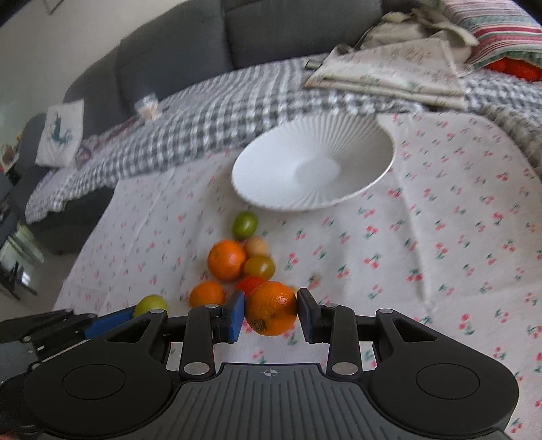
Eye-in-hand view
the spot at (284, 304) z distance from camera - 12.9 cm
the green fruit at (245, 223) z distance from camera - 29.2 cm
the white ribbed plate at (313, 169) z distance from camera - 34.0 cm
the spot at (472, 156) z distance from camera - 24.9 cm
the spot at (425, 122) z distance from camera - 31.5 cm
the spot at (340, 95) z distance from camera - 39.2 cm
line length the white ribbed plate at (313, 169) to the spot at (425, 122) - 20.2 cm
